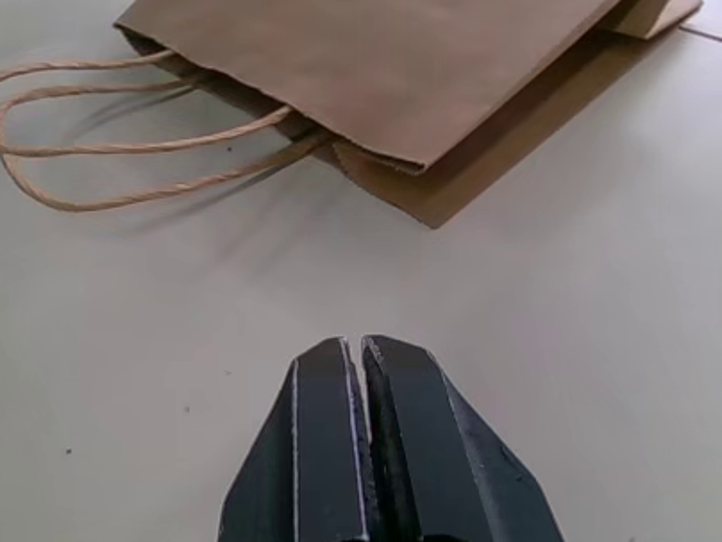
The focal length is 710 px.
**Question:** Which has the larger distance to the camera, the surface at (308, 217) or the surface at (120, 117)? Answer in a sentence.
**Answer:** The surface at (120, 117) sits farther back.

**Question:** Does the surface at (258, 169) sit beyond the 110mm mark from the camera? Answer yes or no.
**Answer:** yes

**Question:** How far away does the surface at (361, 482) sit from the point where this was shot? Tell me briefly.
**Answer:** Roughly 67mm.

